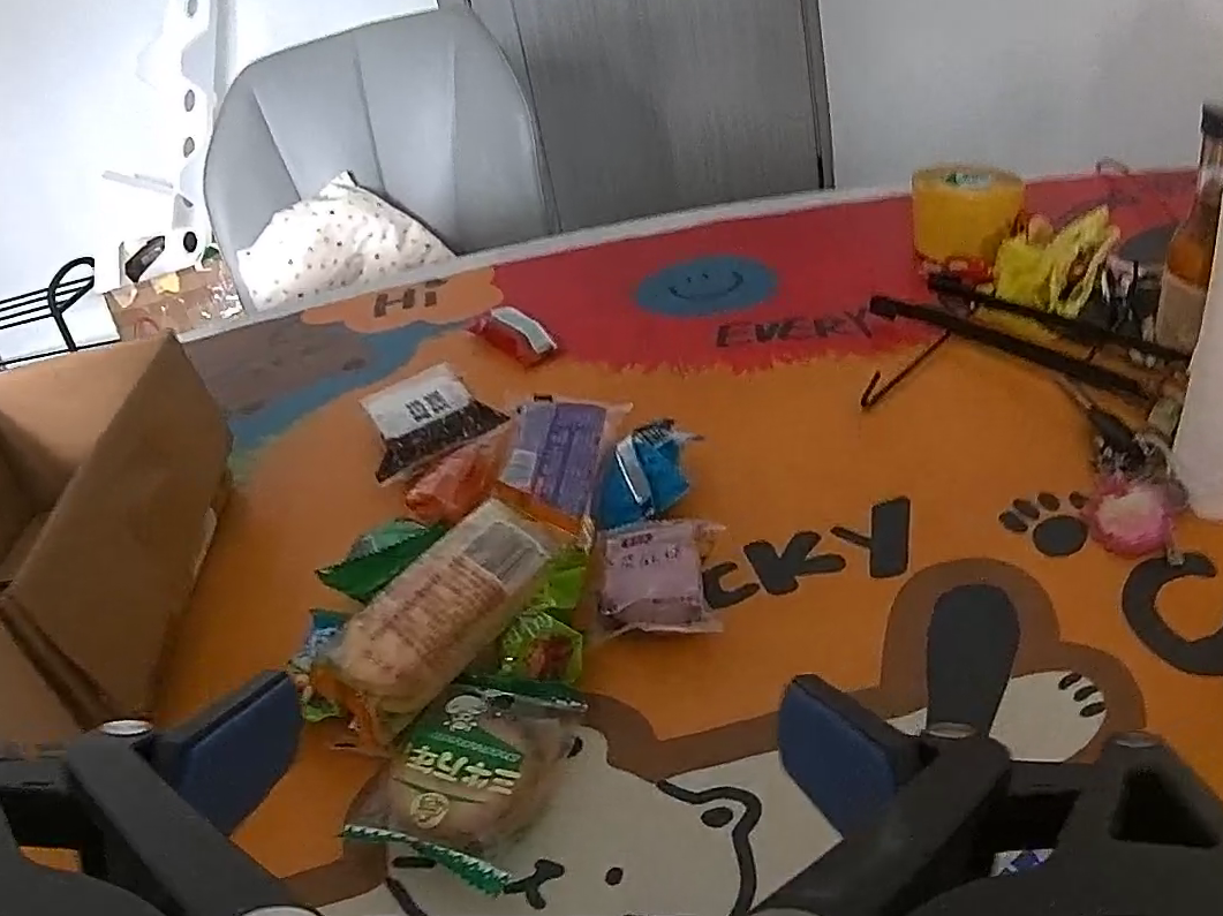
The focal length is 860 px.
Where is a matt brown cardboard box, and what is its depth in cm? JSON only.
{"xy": [90, 581], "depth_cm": 29.6}
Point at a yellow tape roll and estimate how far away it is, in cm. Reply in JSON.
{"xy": [967, 206], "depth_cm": 46.9}
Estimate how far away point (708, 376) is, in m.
0.452
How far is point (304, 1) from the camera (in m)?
1.721
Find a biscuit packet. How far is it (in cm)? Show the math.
Pixel: (474, 769)
Opposite edges: (402, 742), (544, 805)
Size in pixels = √((544 − 402)² + (805 − 742)²) = 155 px
Actual size ≈ 5.1 cm
Distance from the camera = focal length × actual size / size in pixels = 860 × 5.1 / 155 = 28.3 cm
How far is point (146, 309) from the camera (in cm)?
183.5
